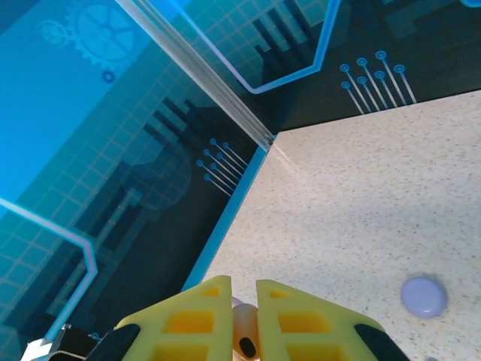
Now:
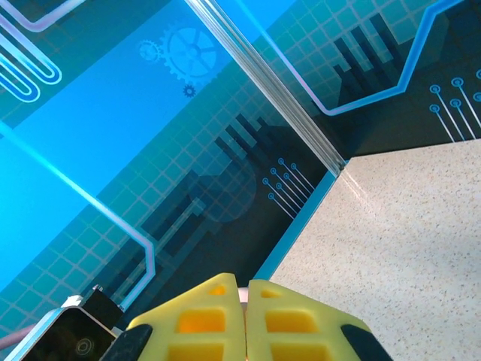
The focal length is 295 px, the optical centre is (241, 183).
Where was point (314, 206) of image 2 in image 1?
[249, 182]
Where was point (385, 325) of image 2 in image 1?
[317, 282]
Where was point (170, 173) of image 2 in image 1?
[99, 166]
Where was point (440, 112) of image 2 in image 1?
[350, 88]
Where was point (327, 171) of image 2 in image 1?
[258, 146]
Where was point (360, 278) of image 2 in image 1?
[294, 245]
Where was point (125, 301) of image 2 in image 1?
[68, 304]
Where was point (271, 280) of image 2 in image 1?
[216, 258]
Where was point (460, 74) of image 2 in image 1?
[363, 55]
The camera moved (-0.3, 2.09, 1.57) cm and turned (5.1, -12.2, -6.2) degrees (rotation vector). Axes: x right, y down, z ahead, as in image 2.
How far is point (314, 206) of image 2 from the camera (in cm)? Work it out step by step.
Same point in image 1: (249, 182)
Lens distortion: small
Without the rotation = (249, 182) rotated by (-5.1, 12.2, 6.2) degrees = (312, 213)
Shift in y = 213 − 206 = 7 px, too small to triangulate
Estimated depth ≈ 78.7 cm
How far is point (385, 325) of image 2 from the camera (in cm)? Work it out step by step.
Same point in image 1: (317, 282)
Lens distortion: small
Without the rotation = (317, 282) rotated by (-5.1, 12.2, 6.2) degrees = (379, 334)
Shift in y = 334 − 325 = 9 px, too small to triangulate
Estimated depth ≈ 41.7 cm
